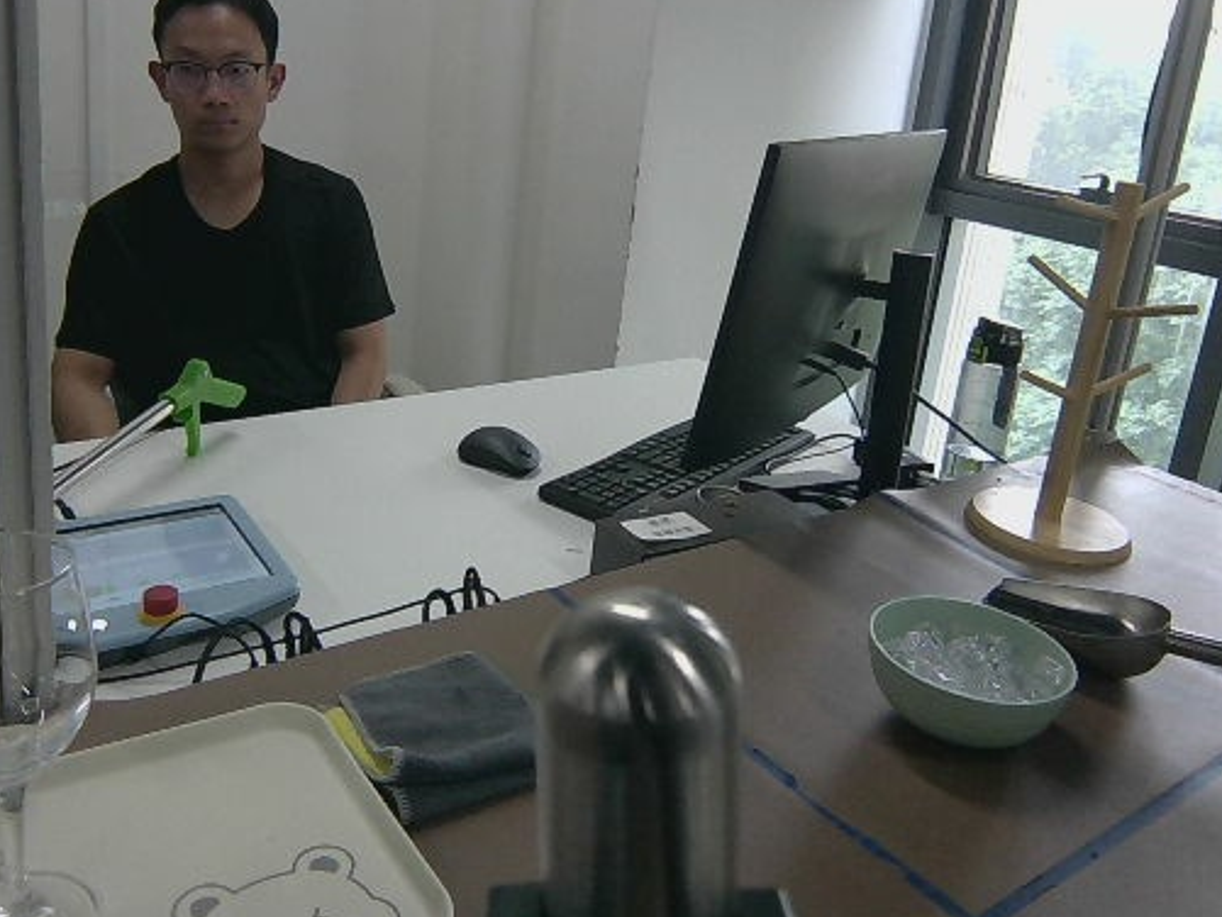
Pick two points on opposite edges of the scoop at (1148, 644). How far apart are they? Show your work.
Physical size ≈ 5.1 cm
Endpoints: (1142, 671), (1159, 605)
Size in the image = √((1159 - 1142)² + (671 - 605)²) = 68 px
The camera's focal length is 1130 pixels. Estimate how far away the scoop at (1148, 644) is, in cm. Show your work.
Depth = focal length × physical size / size in the image = 1130 × 5.1 / 68 = 84.8 cm
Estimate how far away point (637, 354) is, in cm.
261.5
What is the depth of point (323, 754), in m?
0.68
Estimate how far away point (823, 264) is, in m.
1.15
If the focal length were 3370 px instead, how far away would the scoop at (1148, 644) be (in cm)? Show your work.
Depth = focal length × physical size / size in the image = 3370 × 5.1 / 68 = 252.8 cm
